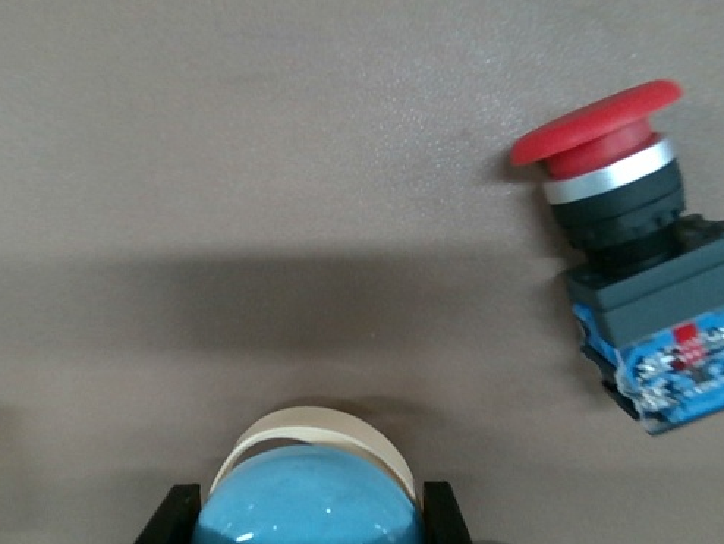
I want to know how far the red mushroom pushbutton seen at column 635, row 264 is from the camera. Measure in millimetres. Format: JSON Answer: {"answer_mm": 131}
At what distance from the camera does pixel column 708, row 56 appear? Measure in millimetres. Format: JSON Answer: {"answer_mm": 148}
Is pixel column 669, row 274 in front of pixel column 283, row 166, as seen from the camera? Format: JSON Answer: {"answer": true}
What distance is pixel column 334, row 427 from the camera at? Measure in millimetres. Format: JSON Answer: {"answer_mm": 143}
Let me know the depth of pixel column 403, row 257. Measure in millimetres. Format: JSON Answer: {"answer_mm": 160}
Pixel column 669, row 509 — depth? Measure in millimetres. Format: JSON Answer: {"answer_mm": 164}
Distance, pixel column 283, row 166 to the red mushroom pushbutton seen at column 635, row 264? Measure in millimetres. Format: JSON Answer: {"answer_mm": 93}
